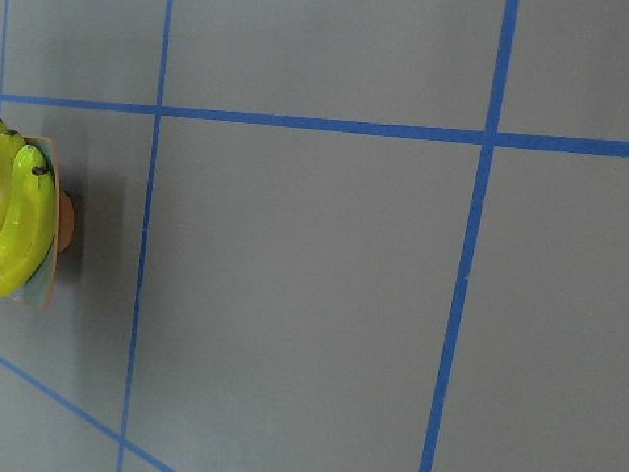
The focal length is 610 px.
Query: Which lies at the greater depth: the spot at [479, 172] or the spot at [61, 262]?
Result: The spot at [61, 262].
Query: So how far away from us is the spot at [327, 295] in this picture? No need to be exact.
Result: ~54 centimetres.
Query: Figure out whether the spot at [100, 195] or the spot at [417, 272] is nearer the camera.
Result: The spot at [417, 272].
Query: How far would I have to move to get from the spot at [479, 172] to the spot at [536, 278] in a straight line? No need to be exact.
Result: ~9 centimetres.
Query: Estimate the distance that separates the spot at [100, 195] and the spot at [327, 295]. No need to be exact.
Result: ~38 centimetres.
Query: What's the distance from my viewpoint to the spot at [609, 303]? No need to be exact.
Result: ~40 centimetres.
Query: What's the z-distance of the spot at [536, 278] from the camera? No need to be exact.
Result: ~43 centimetres.
